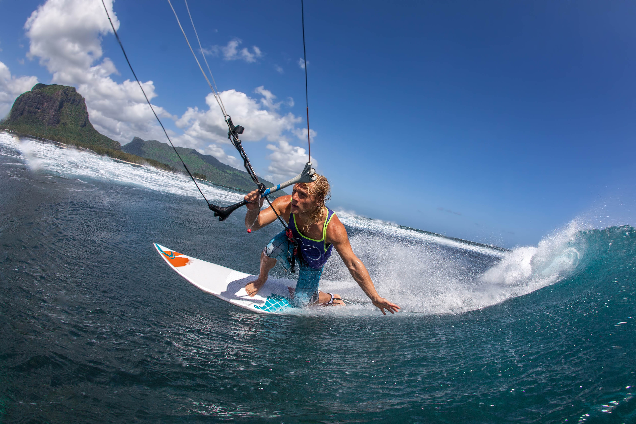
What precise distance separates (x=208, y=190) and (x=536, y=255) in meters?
31.0

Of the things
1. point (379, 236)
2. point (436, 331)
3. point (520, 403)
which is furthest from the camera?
point (379, 236)

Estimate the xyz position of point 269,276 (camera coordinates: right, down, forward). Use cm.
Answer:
(-111, 147, 619)

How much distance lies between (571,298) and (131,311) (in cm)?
708

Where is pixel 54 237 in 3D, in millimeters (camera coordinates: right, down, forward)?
(-4562, 437, 4691)

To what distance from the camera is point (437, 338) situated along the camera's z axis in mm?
3566

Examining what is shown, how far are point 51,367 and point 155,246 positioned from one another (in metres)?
3.73

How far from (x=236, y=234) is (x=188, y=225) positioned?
156 cm

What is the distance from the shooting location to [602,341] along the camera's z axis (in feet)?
9.50

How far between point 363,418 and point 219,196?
25920 mm

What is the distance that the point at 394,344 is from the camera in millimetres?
3324

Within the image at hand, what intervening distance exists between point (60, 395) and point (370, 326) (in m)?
3.35

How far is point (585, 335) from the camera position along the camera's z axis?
124 inches

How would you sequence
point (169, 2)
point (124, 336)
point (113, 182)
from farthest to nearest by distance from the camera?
point (113, 182), point (169, 2), point (124, 336)

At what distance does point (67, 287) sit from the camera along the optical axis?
3.26m

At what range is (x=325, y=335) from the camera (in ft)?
11.6

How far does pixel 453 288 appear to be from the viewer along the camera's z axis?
748cm

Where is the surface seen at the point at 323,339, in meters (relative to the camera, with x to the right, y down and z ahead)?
(0.07, 1.59, 3.38)

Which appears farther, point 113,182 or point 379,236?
point 379,236

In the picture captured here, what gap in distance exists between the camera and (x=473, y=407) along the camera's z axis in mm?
1989

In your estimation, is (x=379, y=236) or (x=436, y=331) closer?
(x=436, y=331)

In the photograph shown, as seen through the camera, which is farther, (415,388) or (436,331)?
(436,331)

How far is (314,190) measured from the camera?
3623 millimetres
